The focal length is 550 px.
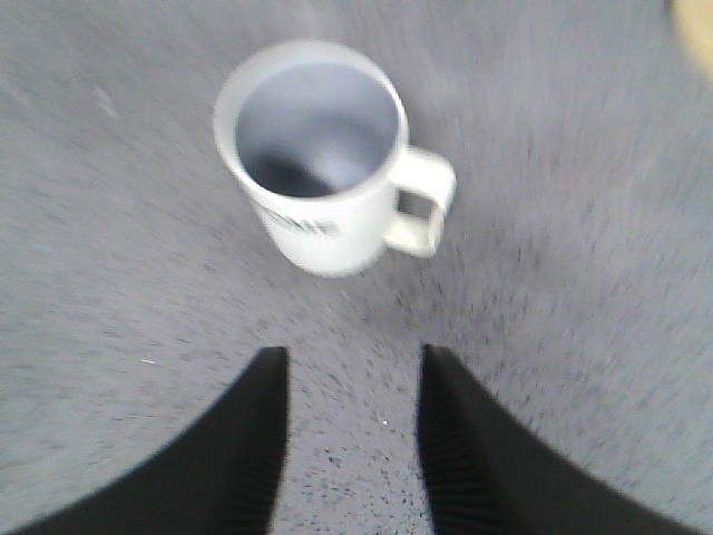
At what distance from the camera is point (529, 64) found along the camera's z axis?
373mm

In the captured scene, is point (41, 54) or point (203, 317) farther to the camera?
point (41, 54)

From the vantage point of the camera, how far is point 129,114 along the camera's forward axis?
36.3 centimetres

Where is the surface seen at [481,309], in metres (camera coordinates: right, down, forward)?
(0.074, 0.031, 0.315)

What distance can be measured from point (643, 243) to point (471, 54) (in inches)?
6.55

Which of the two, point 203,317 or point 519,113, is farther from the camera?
point 519,113

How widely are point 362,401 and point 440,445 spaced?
22.8 centimetres

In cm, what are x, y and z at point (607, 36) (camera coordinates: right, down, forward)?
(17.5, -14.9, 37.9)

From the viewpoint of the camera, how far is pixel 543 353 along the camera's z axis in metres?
0.304

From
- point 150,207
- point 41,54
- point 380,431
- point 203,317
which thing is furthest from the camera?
point 41,54

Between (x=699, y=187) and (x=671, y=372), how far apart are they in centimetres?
11.9

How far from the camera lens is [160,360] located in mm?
309

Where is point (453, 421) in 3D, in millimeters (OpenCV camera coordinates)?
(16, 26, 86)

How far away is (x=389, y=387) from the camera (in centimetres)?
30.0

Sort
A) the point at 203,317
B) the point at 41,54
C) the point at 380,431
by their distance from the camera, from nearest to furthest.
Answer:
the point at 380,431, the point at 203,317, the point at 41,54

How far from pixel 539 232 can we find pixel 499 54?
132mm

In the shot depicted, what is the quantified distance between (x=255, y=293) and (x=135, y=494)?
0.852 feet

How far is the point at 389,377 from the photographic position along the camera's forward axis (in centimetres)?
30.2

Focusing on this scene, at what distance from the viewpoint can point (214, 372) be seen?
306mm

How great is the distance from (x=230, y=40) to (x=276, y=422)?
0.347 metres

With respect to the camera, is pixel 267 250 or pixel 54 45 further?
pixel 54 45

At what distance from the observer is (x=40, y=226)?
0.340m

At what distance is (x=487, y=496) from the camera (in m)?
0.067
